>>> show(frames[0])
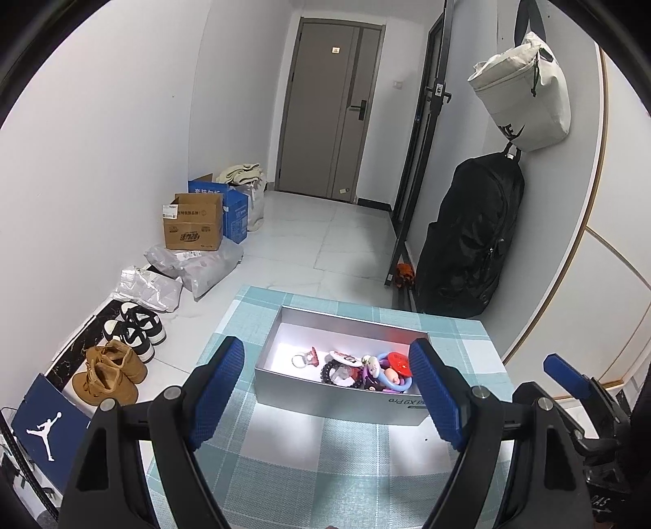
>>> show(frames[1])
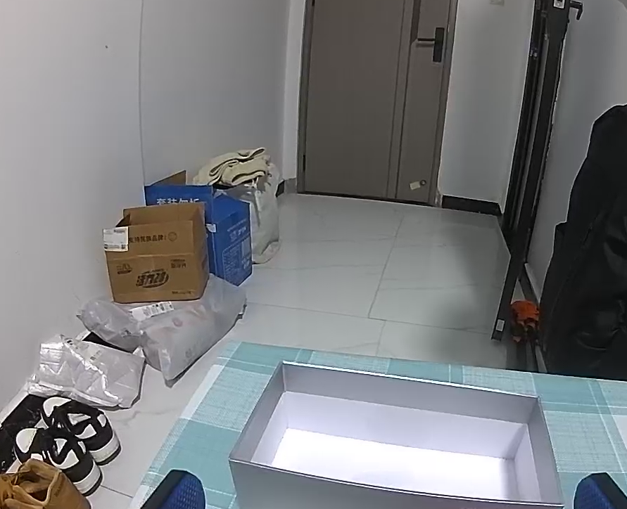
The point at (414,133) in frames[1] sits 239.7 centimeters from the camera.
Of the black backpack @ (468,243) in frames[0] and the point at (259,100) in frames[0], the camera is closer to the black backpack @ (468,243) in frames[0].
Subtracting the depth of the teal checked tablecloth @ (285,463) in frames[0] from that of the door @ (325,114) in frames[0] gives 186.1 centimeters.
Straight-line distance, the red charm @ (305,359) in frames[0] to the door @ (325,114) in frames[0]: 241.2 centimeters.
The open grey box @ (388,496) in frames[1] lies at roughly 18.4 centimeters from the camera.
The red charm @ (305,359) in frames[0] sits 29.5 centimeters from the camera.
